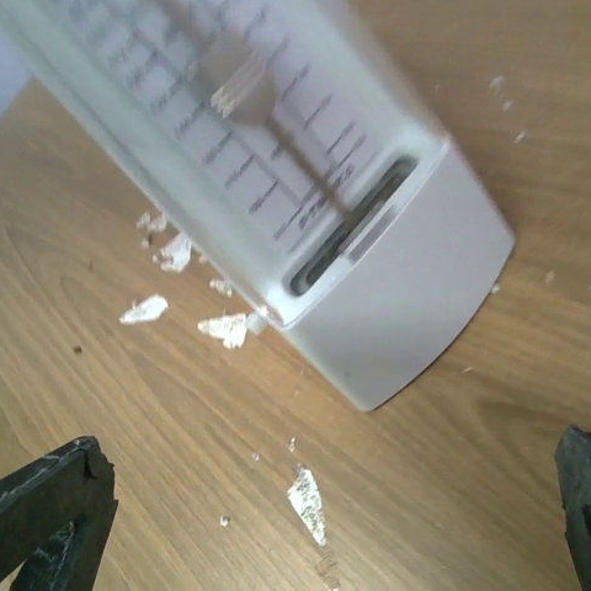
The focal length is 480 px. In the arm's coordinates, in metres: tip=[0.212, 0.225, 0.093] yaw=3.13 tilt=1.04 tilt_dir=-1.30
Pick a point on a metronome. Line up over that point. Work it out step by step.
Metronome: at (307, 185)
Going straight down, the gripper lands at: (445, 505)
Error right in the picture ~ -0.010 m
Error up in the picture ~ 0.079 m
Picture right, in the arm's axes = (cos(yaw), sin(yaw)) = (cos(3.13), sin(3.13)) = (-1.000, 0.012)
Picture up, in the arm's axes = (-sin(yaw), cos(yaw)) = (-0.012, -1.000)
Move = error right * picture right + error up * picture up = -0.010 * (-1.000, 0.012) + 0.079 * (-0.012, -1.000) = (0.009, -0.079) m
New position = tip + move = (0.212, 0.225) + (0.009, -0.079) = (0.221, 0.146) m
Length of the move = sqrt(0.009**2 + (-0.079)**2) = 0.080 m
Lined up before the move (within 0.02 m)? 0.080 >= 0.02, so no
